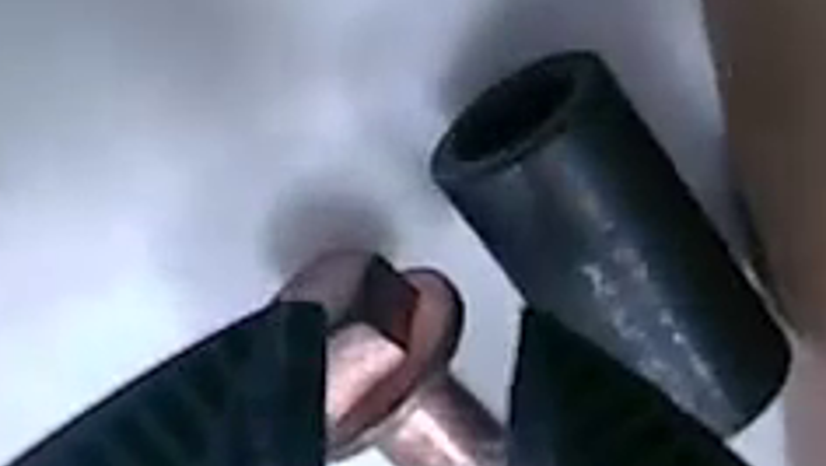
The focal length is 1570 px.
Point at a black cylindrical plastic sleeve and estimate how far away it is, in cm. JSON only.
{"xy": [551, 166], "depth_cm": 14.0}
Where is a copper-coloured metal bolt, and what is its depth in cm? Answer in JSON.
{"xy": [397, 397], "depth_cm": 14.4}
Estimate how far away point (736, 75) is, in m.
0.155
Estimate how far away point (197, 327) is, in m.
0.145
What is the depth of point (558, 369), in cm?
12.9
